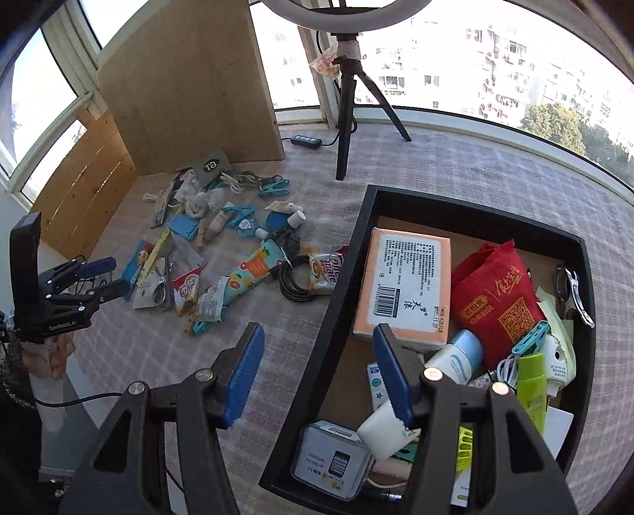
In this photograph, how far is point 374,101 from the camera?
42.0cm

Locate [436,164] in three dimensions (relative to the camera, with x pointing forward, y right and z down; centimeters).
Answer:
(34.4, 19.4, -16.5)

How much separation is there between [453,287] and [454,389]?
0.187 meters

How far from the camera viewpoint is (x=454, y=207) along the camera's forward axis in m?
0.251

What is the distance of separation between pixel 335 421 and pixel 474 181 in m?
0.385

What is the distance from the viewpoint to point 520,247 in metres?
0.241

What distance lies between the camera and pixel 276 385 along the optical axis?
243mm

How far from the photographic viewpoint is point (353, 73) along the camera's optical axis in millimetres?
264

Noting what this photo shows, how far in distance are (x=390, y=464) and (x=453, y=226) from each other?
27.9 centimetres

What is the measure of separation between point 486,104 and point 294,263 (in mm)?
479

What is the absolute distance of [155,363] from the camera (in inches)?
11.22

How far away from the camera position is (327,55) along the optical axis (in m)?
0.250

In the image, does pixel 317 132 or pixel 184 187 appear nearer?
pixel 184 187

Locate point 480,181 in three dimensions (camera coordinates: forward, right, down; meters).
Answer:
(0.311, 0.258, -0.133)

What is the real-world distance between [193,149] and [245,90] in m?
0.214

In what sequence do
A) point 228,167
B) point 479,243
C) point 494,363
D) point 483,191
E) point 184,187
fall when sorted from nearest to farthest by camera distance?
point 494,363, point 479,243, point 483,191, point 184,187, point 228,167

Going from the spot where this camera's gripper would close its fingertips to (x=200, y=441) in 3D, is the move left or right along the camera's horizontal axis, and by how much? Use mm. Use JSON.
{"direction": "left", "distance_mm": 32}

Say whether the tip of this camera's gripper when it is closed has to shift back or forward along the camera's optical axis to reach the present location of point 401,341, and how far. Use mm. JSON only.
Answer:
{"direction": "forward", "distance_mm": 63}

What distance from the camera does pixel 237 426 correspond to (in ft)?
0.743

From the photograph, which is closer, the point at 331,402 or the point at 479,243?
the point at 331,402

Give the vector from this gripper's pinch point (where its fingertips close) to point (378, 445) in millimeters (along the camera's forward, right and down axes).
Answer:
(6, 42, 93)

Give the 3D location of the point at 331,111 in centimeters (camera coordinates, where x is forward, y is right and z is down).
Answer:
(41.2, 2.6, -30.0)

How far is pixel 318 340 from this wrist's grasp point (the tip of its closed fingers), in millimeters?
88

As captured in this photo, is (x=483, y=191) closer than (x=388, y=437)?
No

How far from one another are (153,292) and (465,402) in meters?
0.402

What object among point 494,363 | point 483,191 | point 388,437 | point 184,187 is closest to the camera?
point 388,437

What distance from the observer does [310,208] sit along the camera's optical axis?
35.1cm
